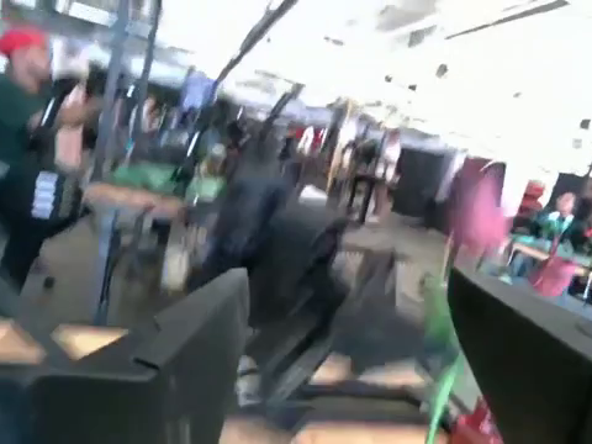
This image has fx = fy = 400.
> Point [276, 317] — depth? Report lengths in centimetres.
Close to 27.5 cm.
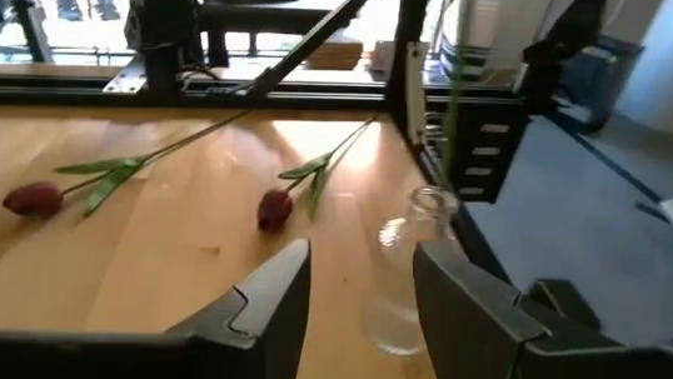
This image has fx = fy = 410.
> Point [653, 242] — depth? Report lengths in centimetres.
Close to 193.8 cm.
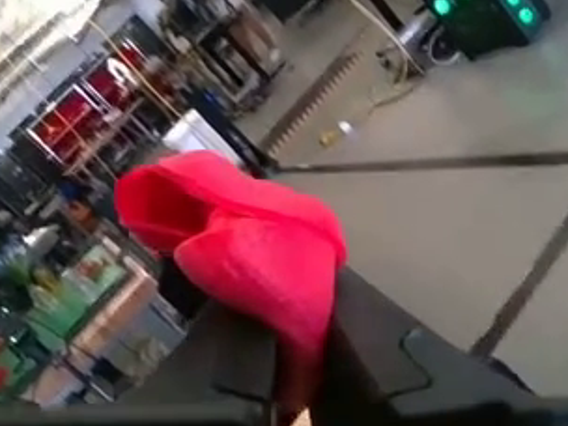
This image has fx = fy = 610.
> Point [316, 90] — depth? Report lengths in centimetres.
Close to 505.8 cm.
